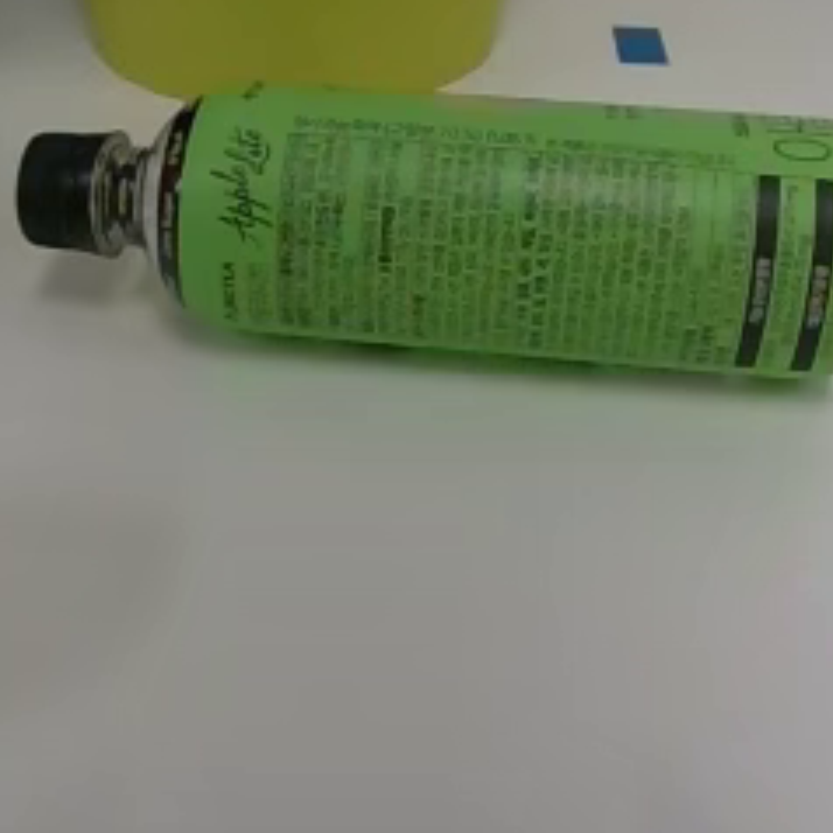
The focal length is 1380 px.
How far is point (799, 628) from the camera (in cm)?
27.4
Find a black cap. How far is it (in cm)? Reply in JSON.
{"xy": [54, 197], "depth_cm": 34.2}
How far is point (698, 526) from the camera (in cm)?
29.9
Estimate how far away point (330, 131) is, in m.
0.322
